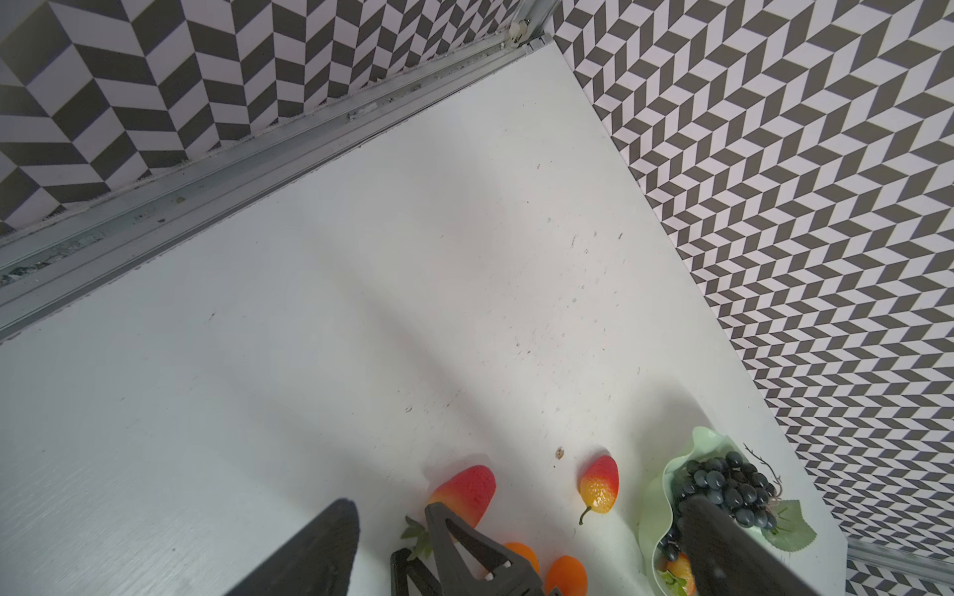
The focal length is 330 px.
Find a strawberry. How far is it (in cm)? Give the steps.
Location: (601, 479)
Opposite edges: (579, 490), (618, 489)
Size in the image = √((618 - 579)² + (490 - 489)²) = 39 px
Actual size ≈ 4.0 cm
Depth = focal length · actual size / size in the image = 330 · 4.0 / 39 = 33.8 cm
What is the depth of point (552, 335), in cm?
36.9
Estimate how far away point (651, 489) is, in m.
0.394
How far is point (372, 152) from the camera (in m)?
0.301
